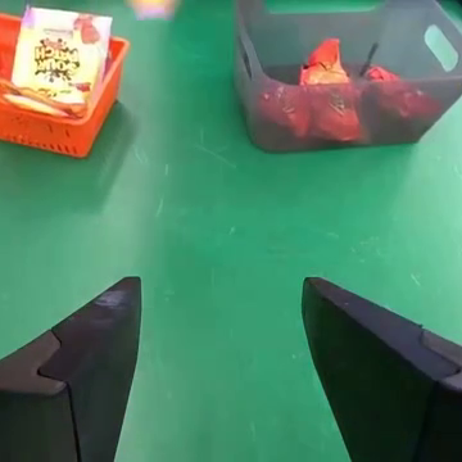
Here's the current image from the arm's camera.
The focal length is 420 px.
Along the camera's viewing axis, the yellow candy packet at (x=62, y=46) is 14 in out.
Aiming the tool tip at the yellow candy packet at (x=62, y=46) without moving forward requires 5 in left and 3 in up.
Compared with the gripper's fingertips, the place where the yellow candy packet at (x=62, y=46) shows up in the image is higher.
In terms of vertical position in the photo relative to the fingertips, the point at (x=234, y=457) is further down.
